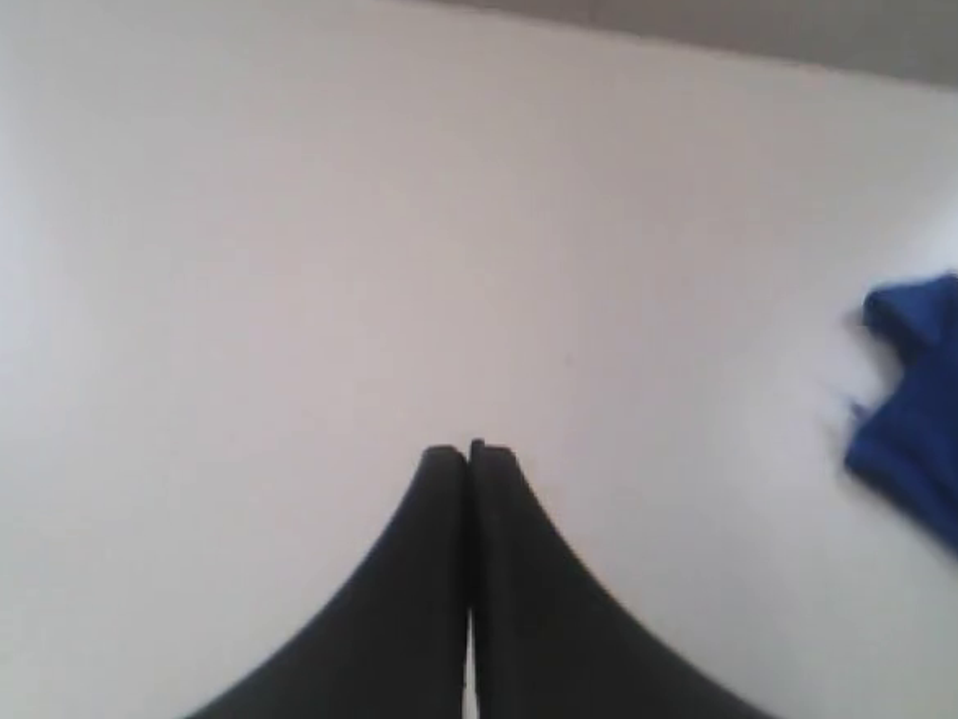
What is the distance that the fingertips are from the blue towel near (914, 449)? Roughly is fine. Use a full sentence. Answer: Right now, the blue towel is 380 mm from the gripper tips.
